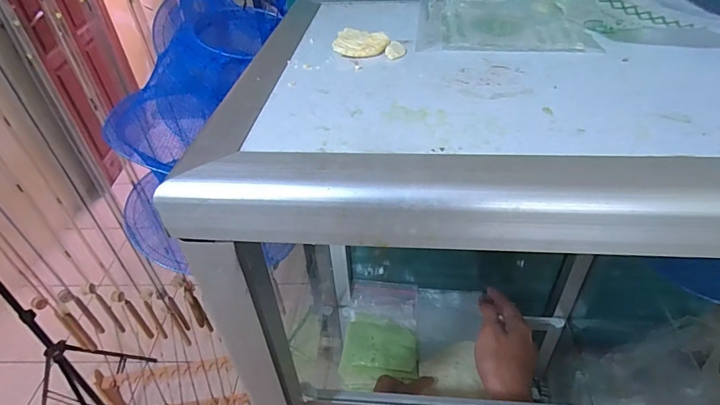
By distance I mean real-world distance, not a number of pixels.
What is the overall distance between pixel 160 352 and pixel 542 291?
1.219m

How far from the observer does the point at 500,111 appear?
0.726 feet

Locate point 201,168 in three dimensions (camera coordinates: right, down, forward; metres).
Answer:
(-0.070, -0.015, 0.190)

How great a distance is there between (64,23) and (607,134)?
857 millimetres

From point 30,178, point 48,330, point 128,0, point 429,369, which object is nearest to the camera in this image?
point 429,369

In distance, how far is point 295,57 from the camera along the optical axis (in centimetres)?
28.7

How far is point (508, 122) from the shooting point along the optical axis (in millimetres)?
212

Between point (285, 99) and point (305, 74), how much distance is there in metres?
0.035

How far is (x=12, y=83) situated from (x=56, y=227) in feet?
1.235

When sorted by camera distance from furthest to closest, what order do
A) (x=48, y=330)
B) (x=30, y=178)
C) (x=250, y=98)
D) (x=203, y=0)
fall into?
(x=48, y=330) > (x=30, y=178) > (x=203, y=0) > (x=250, y=98)

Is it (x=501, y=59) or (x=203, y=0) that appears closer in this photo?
(x=501, y=59)

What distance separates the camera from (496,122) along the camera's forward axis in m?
0.212

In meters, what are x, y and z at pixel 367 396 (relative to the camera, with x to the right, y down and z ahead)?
(0.006, 0.159, 0.351)

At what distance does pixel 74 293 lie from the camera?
113.5 centimetres

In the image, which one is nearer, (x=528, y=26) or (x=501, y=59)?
(x=501, y=59)

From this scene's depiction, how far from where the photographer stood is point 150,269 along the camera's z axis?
1.233 metres

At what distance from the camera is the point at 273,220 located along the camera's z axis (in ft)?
0.607

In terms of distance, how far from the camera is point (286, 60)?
0.284m

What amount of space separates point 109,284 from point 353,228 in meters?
1.198

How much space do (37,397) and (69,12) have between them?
5.012 ft

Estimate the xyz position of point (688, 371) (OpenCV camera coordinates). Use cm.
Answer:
(51.8, 26.7, 67.9)

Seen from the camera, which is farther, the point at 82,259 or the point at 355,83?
the point at 82,259

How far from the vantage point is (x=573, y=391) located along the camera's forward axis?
0.710 meters
